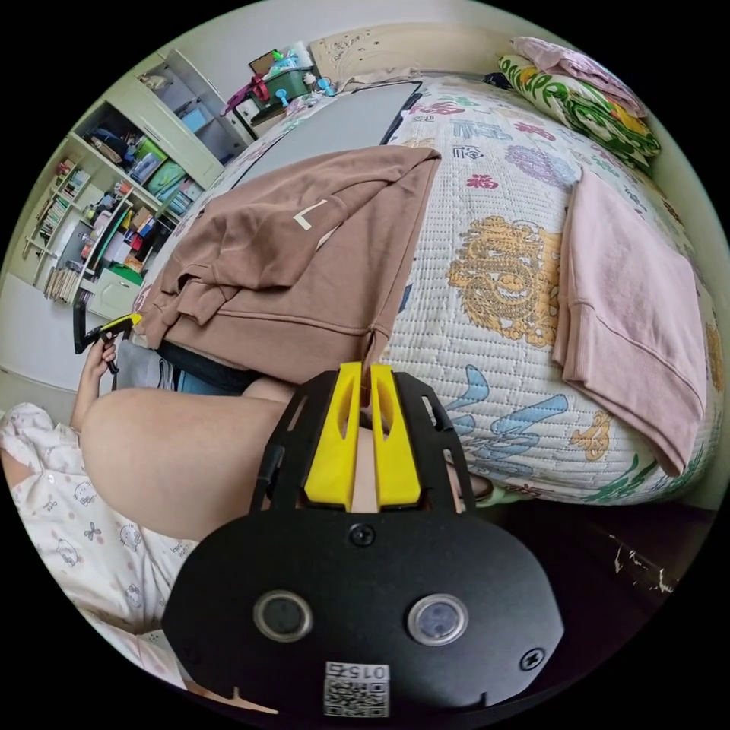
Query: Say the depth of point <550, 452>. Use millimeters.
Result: 165
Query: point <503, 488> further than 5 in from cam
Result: Yes.
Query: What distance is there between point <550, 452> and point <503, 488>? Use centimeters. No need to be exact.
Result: 14
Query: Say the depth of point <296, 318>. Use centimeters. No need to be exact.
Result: 24
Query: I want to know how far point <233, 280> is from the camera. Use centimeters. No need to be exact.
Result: 26
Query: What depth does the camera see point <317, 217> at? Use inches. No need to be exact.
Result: 9
